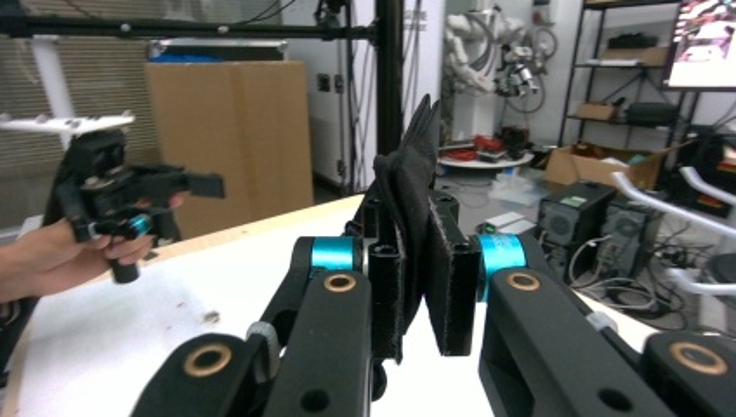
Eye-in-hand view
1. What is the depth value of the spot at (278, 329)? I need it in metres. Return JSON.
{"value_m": 0.068}
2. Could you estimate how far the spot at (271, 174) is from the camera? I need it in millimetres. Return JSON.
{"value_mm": 2048}
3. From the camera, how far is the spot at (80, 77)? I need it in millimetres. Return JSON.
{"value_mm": 2573}
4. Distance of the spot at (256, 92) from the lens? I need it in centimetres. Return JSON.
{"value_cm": 187.4}
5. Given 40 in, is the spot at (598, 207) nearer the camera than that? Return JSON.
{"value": false}
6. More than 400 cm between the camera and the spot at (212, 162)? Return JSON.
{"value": false}
